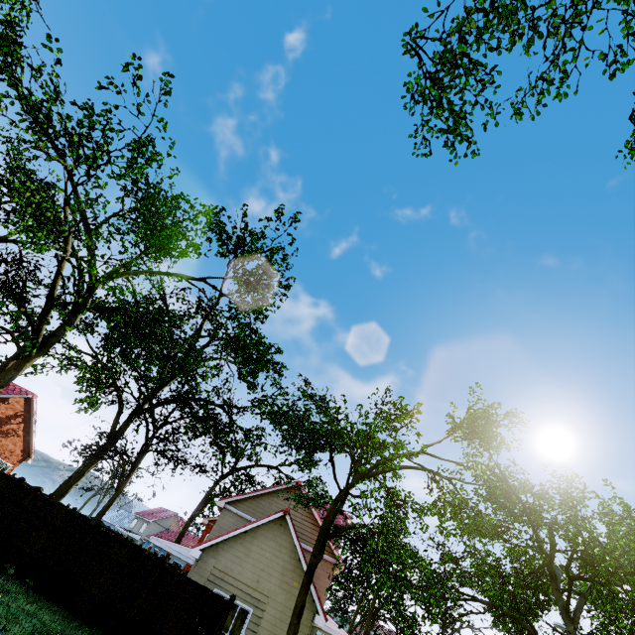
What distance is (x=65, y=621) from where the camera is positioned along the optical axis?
9.96m

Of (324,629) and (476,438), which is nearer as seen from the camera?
(476,438)

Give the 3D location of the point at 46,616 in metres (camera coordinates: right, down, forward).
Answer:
(-8.10, 8.93, 9.48)

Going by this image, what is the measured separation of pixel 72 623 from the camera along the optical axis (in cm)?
1043

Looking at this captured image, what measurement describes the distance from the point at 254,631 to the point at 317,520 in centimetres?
783

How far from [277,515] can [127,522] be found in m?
77.4

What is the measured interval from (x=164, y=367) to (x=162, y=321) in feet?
74.6

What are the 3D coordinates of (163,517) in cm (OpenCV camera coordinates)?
(-3104, 4022, 6388)

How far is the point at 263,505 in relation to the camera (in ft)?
70.9

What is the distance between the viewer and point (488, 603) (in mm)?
12812

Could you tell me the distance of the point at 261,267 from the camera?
49.4 feet

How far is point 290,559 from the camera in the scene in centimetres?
1584

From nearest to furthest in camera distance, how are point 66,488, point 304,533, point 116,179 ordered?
point 116,179
point 304,533
point 66,488

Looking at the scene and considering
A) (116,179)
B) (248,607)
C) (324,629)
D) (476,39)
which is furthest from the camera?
(324,629)

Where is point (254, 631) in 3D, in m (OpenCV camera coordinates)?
(-2.77, 13.81, 13.96)

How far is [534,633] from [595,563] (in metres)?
3.93

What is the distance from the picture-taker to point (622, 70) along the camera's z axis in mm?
12875

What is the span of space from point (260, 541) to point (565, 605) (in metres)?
12.6

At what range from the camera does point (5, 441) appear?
23.4 meters

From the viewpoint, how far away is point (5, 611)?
860cm

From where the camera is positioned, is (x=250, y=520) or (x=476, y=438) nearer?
(x=476, y=438)

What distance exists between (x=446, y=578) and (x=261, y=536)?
921cm

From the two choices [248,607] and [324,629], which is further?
[324,629]
